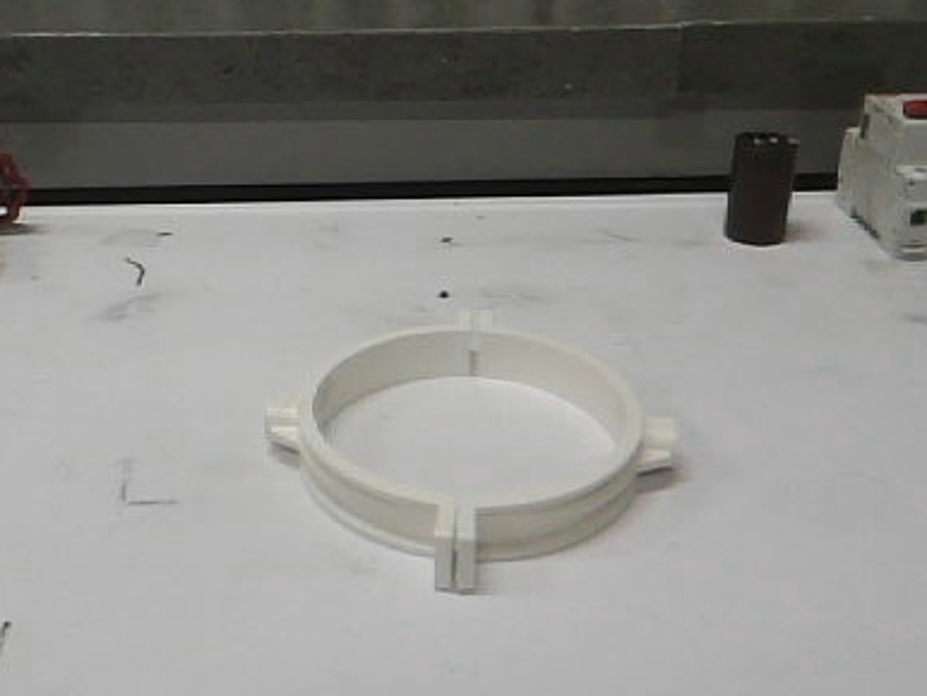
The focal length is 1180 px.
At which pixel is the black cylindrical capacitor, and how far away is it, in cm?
(762, 166), 57.4 cm
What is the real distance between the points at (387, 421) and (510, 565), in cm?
9.8
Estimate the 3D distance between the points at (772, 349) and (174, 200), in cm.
33.5
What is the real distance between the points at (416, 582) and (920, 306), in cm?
29.7
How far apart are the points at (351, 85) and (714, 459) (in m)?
0.299
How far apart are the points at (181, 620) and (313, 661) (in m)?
0.044
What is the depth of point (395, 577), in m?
0.368
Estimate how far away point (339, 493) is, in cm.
38.9
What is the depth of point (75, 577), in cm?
36.7
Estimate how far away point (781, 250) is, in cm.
58.8
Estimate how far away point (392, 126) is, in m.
0.657
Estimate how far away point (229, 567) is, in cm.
37.2
